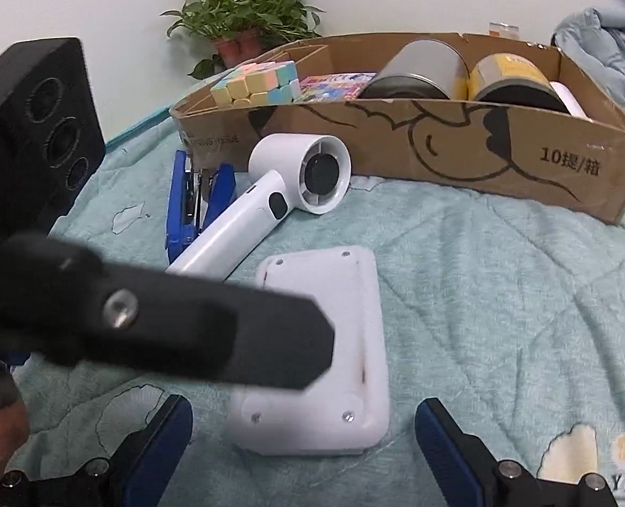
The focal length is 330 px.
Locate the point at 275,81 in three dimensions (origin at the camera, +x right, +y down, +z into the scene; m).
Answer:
(-0.030, -0.148, 0.254)

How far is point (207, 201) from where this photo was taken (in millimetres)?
253

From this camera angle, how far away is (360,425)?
11.0cm

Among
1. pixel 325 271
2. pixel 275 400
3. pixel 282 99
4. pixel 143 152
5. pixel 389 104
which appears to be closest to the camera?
pixel 275 400

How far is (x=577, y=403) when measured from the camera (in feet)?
0.325

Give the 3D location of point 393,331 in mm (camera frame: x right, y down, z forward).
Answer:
(40, 38, 159)

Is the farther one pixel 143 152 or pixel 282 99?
pixel 143 152

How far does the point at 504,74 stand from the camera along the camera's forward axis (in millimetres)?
179

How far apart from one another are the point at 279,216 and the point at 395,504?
0.597 feet

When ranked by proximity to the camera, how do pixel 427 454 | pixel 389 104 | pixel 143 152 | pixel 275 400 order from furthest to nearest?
1. pixel 143 152
2. pixel 389 104
3. pixel 275 400
4. pixel 427 454

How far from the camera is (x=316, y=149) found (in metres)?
0.227

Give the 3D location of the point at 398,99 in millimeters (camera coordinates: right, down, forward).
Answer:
(57, -104, 199)

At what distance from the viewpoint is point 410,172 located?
0.235m

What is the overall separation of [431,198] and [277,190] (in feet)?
0.350

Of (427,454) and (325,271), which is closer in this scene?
(427,454)

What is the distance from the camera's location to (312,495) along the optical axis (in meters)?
0.106

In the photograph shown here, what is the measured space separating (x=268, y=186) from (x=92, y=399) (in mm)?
179

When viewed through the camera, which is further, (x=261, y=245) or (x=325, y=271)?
(x=261, y=245)

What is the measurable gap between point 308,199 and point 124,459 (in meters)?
0.194

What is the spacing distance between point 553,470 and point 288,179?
0.218 metres

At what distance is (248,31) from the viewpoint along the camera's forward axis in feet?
2.898

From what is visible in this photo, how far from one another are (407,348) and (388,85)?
171mm

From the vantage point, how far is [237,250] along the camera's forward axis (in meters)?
0.206
